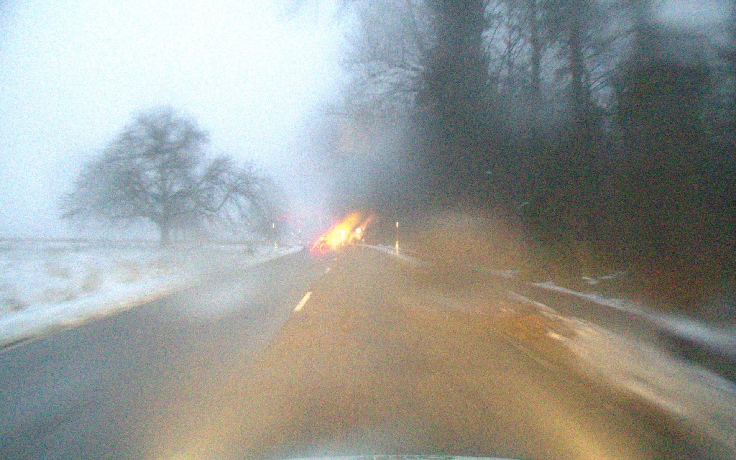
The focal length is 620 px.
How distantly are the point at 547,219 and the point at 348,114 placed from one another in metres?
16.1

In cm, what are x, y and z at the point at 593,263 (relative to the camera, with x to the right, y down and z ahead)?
(655, 106, 1846)

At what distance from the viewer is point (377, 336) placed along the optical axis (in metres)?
9.55

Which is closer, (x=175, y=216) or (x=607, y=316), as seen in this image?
(x=607, y=316)

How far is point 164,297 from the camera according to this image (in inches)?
585

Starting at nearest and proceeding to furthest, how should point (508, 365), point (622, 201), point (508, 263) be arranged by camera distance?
point (508, 365) < point (622, 201) < point (508, 263)

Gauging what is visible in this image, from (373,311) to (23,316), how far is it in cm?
716

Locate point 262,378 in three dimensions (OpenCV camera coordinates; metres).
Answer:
(-1.19, 1.54, 6.60)

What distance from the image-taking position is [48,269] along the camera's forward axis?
21196mm

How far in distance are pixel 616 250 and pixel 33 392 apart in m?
16.5

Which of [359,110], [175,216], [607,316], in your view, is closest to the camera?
[607,316]

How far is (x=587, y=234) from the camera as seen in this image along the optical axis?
844 inches

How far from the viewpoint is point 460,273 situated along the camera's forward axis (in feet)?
77.4

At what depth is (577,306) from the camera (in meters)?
13.4

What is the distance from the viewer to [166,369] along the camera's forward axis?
280 inches

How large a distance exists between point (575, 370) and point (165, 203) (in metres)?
41.7

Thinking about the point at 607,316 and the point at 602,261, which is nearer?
the point at 607,316

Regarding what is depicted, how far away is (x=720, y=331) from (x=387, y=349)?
6218mm

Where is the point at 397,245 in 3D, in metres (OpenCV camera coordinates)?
(1.73, 1.36, 46.11)

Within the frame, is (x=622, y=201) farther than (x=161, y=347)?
Yes

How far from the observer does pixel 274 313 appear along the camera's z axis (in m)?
11.9

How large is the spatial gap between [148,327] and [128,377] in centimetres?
373

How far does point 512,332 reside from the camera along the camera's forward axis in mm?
10141
